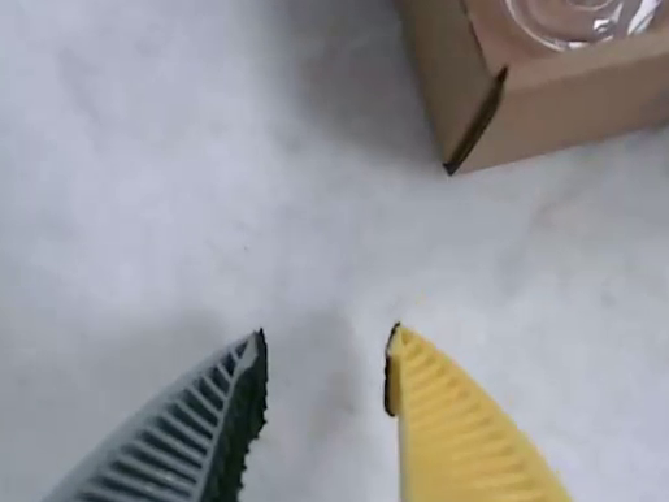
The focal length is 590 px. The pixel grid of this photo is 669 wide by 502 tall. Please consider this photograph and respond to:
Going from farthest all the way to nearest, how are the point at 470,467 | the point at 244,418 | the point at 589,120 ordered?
the point at 589,120 > the point at 244,418 > the point at 470,467

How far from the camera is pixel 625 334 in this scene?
0.165m

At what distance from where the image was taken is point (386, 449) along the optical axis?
0.163 meters

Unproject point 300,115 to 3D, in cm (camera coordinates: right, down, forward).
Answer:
(-1.0, -4.1, 17.8)

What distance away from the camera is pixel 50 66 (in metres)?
0.182

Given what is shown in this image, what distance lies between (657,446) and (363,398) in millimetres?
79

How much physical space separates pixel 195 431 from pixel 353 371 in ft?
0.246

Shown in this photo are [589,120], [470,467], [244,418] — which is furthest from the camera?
[589,120]

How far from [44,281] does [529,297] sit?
14.1 centimetres

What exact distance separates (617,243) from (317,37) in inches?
4.20

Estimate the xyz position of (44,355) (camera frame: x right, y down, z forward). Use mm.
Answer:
(-85, 31, 169)

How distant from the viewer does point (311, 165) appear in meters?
0.175

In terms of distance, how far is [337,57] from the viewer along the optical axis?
180 mm

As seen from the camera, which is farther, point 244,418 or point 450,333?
point 450,333

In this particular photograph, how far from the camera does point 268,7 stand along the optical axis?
0.601 ft

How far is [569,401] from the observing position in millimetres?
163

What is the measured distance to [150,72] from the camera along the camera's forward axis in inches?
7.14

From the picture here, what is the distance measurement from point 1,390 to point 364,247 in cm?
11.3

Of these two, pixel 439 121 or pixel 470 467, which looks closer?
pixel 470 467

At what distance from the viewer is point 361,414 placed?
165mm

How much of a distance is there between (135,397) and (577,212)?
0.136 m

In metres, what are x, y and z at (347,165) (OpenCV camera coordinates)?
(0.004, -0.025, 0.175)

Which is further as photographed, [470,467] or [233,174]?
[233,174]
